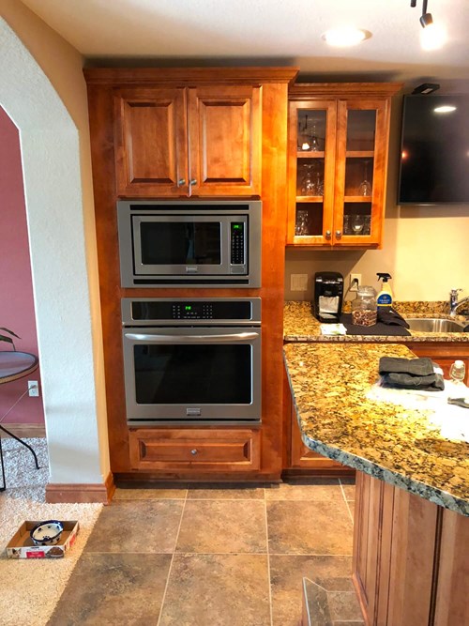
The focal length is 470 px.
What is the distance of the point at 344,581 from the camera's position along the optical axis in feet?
6.15

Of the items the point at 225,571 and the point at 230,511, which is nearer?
the point at 225,571

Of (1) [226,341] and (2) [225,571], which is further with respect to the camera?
(1) [226,341]

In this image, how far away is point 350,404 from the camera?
148 cm

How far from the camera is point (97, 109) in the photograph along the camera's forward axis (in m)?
2.37

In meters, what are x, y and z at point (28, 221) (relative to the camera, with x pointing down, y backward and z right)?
(-0.45, -2.34, -1.02)

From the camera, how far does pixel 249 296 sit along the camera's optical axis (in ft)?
8.29

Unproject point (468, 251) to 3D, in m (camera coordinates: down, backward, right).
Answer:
(-0.40, -3.12, 1.54)

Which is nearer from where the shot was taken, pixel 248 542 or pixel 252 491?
pixel 248 542

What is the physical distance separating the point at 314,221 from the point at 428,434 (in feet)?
5.65

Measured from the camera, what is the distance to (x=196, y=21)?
191 cm

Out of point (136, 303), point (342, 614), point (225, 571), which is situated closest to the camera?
point (342, 614)

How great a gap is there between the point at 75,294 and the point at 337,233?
1481 mm

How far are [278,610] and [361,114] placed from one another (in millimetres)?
2468

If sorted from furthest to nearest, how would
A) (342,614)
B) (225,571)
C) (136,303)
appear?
(136,303) > (225,571) > (342,614)

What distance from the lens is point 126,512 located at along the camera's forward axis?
254 centimetres

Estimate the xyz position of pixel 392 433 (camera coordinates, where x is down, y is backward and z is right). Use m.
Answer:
(0.32, -1.28, 0.43)

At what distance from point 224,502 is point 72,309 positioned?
1341 millimetres

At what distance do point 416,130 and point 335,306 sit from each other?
1.16 m

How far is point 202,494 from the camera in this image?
271cm

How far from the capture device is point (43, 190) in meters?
2.31

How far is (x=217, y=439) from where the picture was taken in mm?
2684

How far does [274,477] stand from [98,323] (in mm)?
1348
